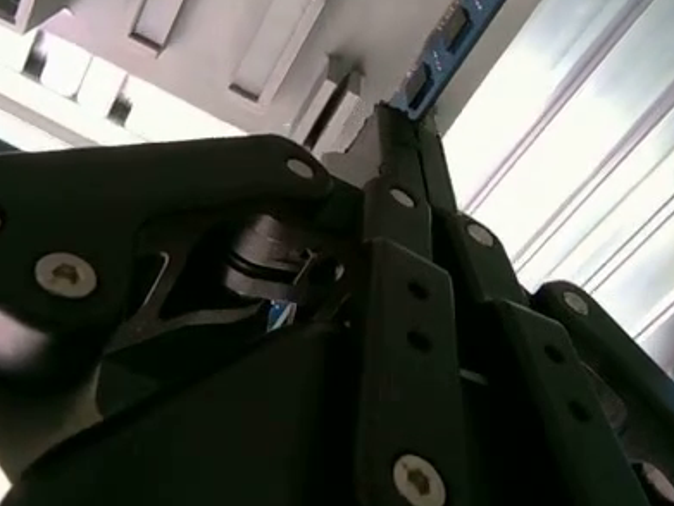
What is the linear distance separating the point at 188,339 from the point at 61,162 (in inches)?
1.28

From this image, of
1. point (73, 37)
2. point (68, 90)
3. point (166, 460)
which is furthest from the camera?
point (68, 90)

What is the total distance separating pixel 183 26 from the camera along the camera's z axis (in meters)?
0.268

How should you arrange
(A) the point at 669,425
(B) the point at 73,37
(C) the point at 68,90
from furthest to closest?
1. (C) the point at 68,90
2. (B) the point at 73,37
3. (A) the point at 669,425

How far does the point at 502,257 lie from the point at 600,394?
0.096 feet

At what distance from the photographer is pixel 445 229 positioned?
0.129 m

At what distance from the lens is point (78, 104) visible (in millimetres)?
301

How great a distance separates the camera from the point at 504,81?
0.921ft

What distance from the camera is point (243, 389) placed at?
3.07 inches

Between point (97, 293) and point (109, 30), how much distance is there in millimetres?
227

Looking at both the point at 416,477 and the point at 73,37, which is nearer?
the point at 416,477

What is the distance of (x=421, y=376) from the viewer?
0.082 m

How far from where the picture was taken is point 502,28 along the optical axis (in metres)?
0.263

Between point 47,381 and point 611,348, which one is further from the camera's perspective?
point 611,348

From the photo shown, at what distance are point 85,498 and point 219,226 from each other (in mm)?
56

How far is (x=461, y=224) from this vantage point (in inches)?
5.15

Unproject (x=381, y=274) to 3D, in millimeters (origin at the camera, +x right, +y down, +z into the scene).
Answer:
(6, 3, 97)

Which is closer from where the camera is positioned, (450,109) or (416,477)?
(416,477)

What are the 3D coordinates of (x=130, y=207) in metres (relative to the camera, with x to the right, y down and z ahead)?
(-0.027, -0.006, 0.090)

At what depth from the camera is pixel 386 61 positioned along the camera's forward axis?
10.73 inches

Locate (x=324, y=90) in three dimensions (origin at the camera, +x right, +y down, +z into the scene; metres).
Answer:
(-0.005, -0.062, 0.256)

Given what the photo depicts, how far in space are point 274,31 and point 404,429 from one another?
21.4 centimetres
